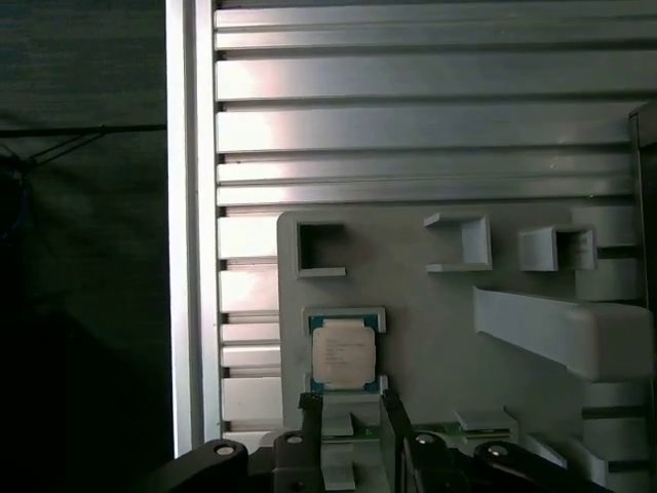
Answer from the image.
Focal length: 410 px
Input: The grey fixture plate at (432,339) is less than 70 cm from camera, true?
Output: yes
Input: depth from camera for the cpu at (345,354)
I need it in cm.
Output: roughly 28.0 cm
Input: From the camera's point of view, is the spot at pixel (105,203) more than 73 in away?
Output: no
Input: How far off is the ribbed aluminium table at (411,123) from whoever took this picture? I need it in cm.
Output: roughly 30.8 cm
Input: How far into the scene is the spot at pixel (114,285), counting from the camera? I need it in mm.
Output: roughly 1153 mm
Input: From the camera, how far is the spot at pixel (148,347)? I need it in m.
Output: roughly 1.142 m
